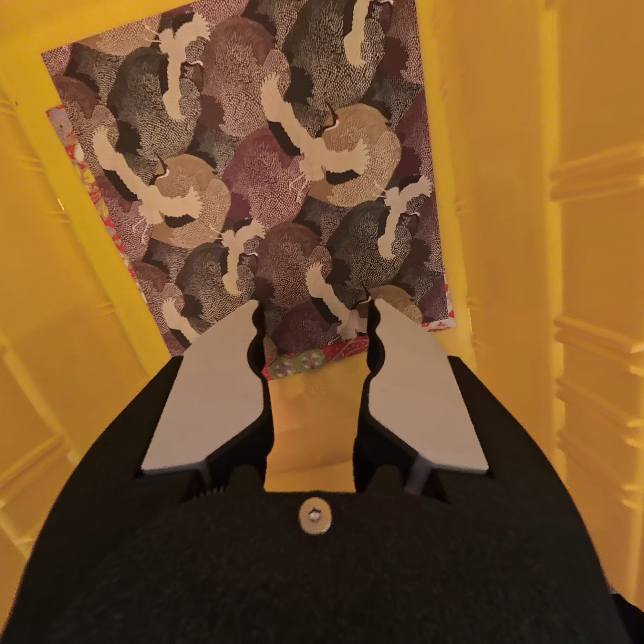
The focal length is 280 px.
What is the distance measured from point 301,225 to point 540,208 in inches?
3.60

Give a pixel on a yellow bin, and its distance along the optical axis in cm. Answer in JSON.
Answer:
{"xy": [525, 243], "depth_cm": 9.8}

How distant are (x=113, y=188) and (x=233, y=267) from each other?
0.214ft

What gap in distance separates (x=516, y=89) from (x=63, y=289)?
0.628ft

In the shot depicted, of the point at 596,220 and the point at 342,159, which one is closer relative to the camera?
the point at 596,220

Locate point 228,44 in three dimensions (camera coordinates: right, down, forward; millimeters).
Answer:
(-39, -113, 113)

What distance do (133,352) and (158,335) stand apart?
0.062ft

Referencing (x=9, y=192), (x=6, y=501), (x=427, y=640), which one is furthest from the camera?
(x=9, y=192)

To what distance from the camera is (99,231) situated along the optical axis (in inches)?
5.36

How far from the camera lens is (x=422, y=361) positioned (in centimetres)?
8.9

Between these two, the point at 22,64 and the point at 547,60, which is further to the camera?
the point at 22,64

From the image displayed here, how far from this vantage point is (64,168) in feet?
0.421

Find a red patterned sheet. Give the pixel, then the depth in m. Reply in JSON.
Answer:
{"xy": [311, 357], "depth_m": 0.155}

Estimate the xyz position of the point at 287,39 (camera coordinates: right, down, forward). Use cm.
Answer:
(-1.4, -11.5, 11.2)

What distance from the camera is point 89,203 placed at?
0.132 m

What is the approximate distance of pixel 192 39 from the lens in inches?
4.45

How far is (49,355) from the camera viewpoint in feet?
0.378

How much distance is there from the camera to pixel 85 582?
0.044m

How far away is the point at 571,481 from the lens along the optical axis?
10.8 cm
